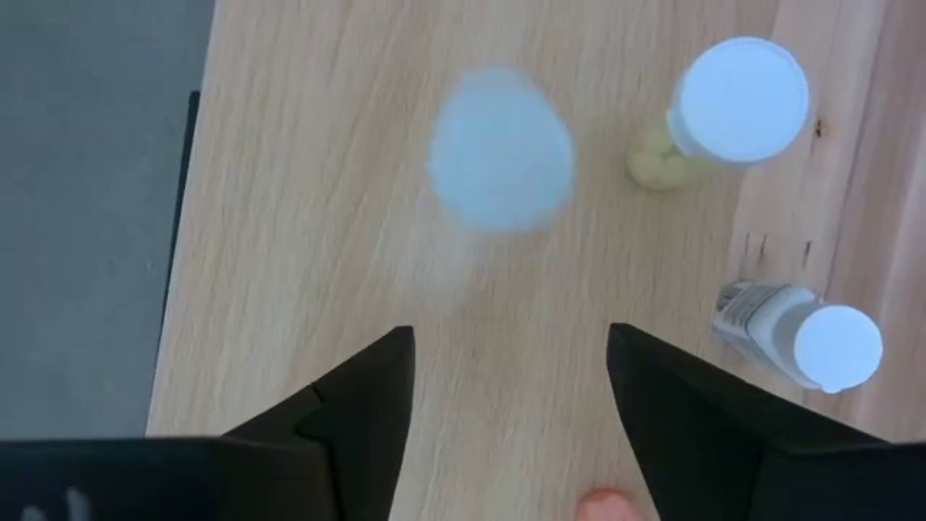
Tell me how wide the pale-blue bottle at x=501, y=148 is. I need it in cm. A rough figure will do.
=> roughly 5cm
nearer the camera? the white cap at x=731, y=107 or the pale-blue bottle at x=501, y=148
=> the white cap
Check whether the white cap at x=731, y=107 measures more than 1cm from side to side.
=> yes
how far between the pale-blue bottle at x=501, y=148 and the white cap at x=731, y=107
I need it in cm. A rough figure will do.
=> roughly 8cm
